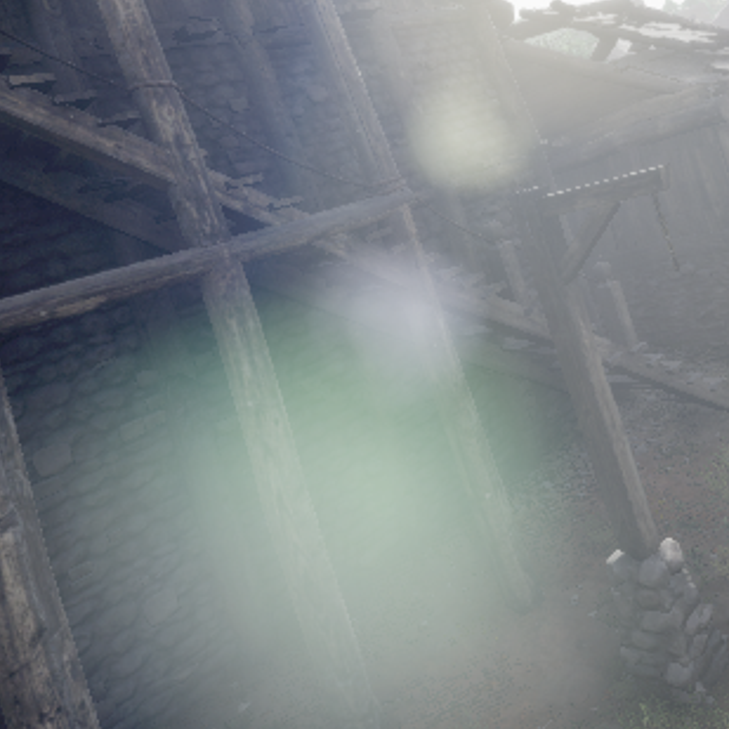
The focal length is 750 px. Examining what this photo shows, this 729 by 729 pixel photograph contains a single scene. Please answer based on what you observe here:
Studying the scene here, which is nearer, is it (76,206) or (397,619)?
(76,206)

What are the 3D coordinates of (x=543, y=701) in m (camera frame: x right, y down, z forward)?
(1.79, 3.17, 8.00)

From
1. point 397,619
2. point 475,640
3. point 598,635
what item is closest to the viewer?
point 598,635

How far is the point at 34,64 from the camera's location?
8698 millimetres

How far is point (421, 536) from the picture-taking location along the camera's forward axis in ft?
37.2

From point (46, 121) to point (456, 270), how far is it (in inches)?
185

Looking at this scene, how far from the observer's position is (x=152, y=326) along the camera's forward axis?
9.26m

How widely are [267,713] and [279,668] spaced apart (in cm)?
68

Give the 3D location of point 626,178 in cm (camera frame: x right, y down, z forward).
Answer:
(215, -153, 584)

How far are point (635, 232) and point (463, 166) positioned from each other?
17.1 ft

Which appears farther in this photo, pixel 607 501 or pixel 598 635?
pixel 598 635

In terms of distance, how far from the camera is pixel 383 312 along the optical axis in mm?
11008

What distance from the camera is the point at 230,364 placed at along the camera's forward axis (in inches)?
299

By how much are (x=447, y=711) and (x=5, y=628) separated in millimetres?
4265

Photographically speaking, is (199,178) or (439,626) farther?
(439,626)

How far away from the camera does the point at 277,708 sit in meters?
9.17

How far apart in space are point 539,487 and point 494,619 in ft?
9.77

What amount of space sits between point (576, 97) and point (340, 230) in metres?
9.81

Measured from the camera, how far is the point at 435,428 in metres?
11.6

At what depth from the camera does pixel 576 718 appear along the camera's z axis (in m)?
7.62

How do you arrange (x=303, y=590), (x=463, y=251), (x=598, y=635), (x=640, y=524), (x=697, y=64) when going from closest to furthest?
(x=640, y=524), (x=303, y=590), (x=598, y=635), (x=463, y=251), (x=697, y=64)

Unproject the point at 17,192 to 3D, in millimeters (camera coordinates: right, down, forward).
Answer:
(-3827, -1977, 8592)

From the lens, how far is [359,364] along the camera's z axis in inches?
429
